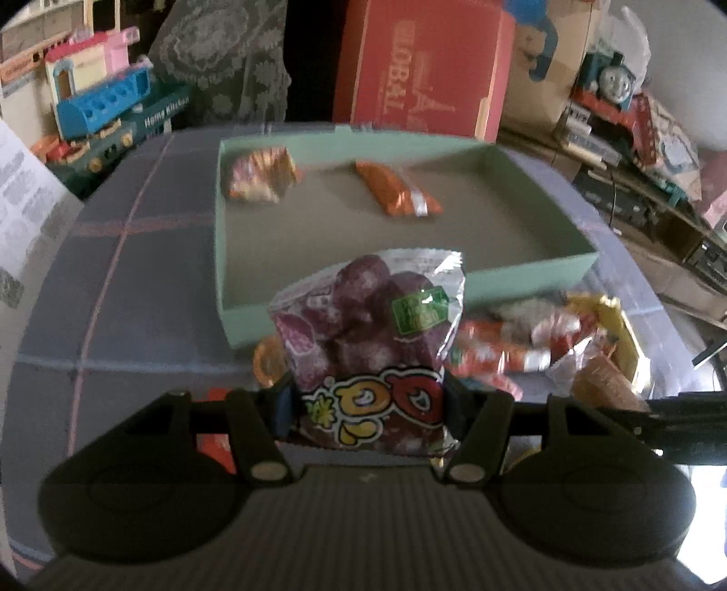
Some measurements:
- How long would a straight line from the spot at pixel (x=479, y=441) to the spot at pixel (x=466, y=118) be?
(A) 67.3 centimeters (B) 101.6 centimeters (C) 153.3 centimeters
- A
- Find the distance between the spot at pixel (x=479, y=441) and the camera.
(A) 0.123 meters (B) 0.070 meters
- B
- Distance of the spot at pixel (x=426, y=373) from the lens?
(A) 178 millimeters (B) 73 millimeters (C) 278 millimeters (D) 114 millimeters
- D
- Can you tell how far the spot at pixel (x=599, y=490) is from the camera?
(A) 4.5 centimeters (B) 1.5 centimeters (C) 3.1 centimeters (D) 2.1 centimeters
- A
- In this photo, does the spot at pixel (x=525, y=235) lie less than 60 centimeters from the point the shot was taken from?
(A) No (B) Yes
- B
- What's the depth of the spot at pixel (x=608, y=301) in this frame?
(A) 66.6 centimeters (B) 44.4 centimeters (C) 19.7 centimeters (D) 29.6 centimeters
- D
